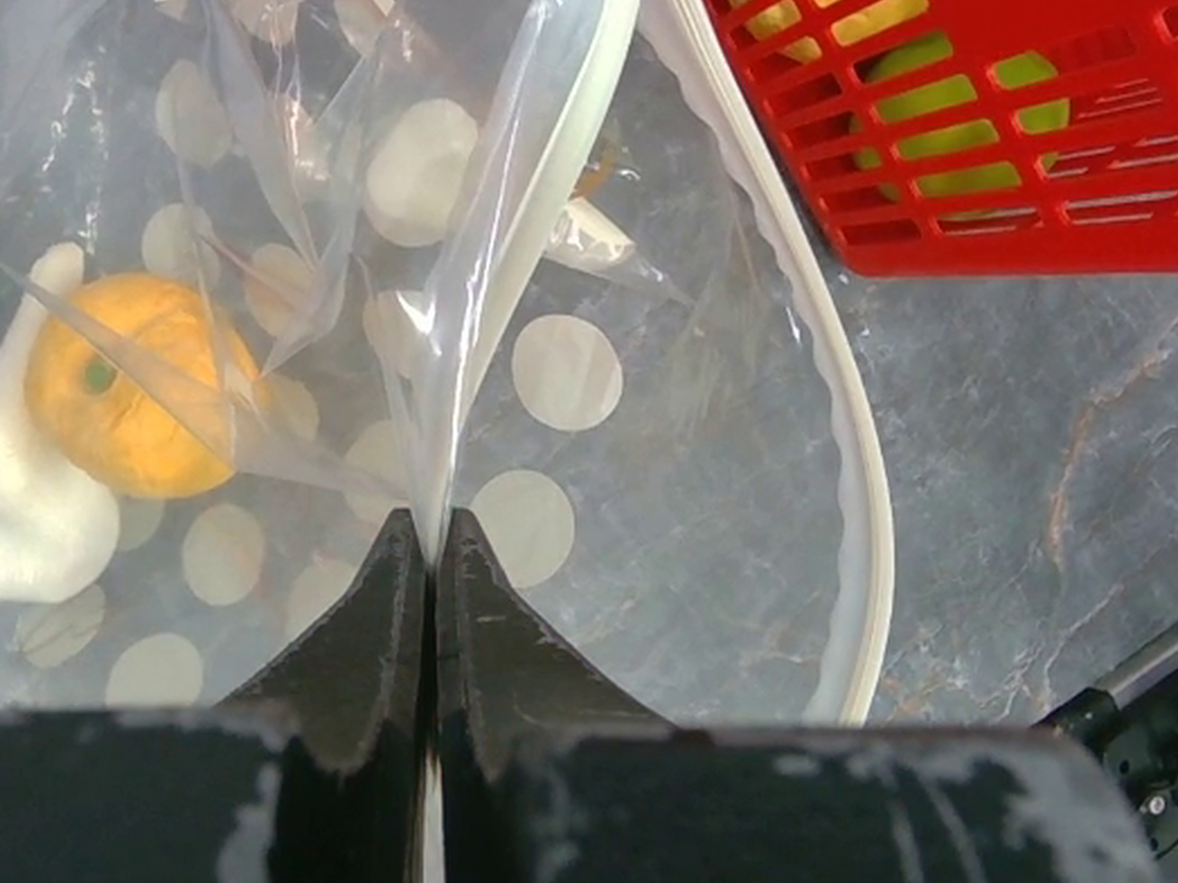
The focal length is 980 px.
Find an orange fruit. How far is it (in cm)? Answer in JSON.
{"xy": [122, 433], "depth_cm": 27.1}
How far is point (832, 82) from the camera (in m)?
0.34
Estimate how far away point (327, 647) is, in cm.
9.3
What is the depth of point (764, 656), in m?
0.39
